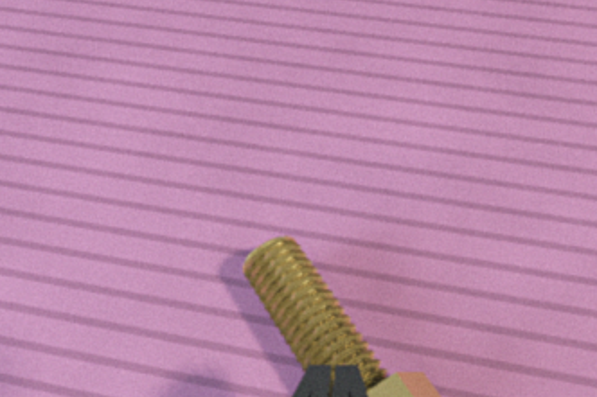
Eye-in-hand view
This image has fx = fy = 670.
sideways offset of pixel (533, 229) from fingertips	right: 6.2 centimeters
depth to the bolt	18.3 centimeters
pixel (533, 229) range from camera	23.0 centimeters
